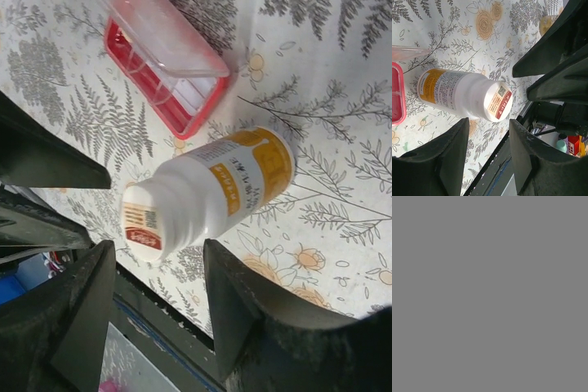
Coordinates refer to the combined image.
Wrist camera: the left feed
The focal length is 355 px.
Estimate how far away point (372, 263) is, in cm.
20.8
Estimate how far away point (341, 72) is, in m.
0.183
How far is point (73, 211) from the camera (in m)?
0.500
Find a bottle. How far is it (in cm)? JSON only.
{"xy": [211, 195], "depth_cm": 17.4}
